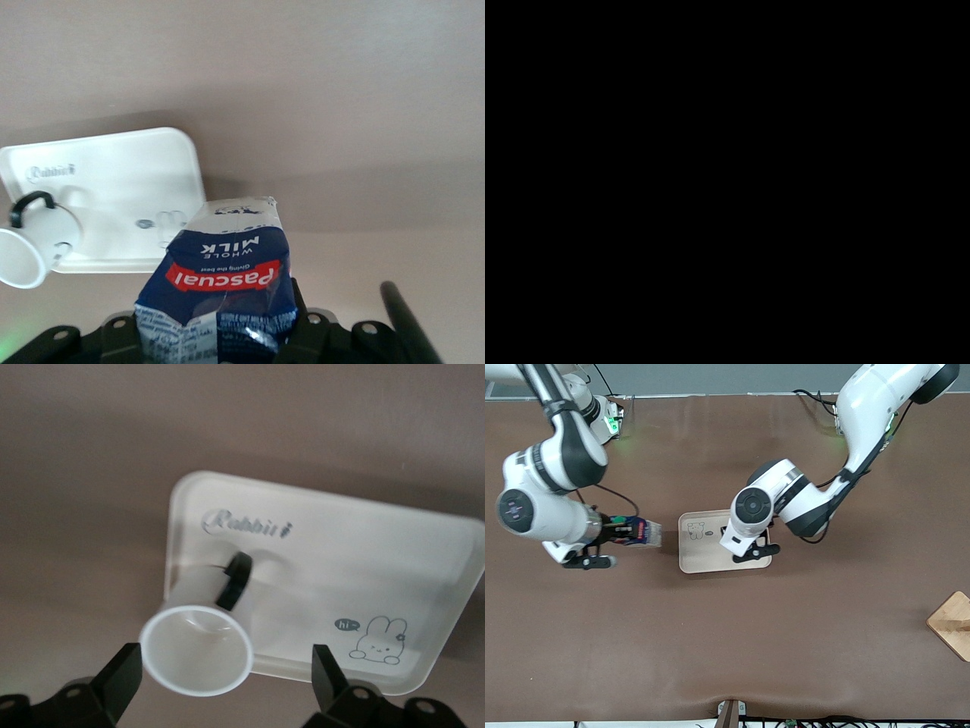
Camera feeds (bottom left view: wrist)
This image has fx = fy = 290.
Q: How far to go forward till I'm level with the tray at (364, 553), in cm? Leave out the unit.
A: 13.3
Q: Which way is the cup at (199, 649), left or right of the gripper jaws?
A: left
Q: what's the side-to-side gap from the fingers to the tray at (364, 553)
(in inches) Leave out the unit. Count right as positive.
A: 5.1
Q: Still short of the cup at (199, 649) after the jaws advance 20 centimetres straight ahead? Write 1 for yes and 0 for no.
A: 0
